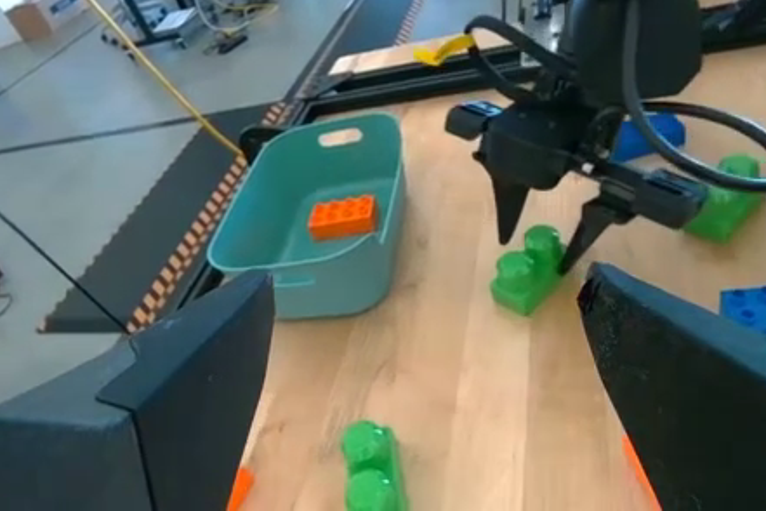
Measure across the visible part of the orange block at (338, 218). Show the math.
Physical size ≈ 7.0 cm
Edges: (307, 224), (376, 212)
Size in the image = √((376 - 307)² + (224 - 212)²) = 70 px
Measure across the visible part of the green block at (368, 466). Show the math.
Physical size ≈ 3.1 cm
Edges: (348, 468), (400, 464)
Size in the image = √((400 - 348)² + (468 - 464)²) = 52 px
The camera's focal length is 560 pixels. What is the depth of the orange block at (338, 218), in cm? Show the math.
Depth = focal length · physical size / size in the image = 560 · 7.0 / 70 = 56.0 cm
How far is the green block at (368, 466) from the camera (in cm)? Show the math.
Depth = focal length · physical size / size in the image = 560 · 3.1 / 52 = 33.4 cm
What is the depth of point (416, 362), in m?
0.411
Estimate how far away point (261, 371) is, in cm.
9.9
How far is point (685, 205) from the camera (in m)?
0.325
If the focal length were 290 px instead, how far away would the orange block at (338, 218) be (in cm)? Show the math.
Depth = focal length · physical size / size in the image = 290 · 7.0 / 70 = 29.0 cm
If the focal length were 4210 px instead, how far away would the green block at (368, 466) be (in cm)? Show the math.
Depth = focal length · physical size / size in the image = 4210 · 3.1 / 52 = 251.0 cm
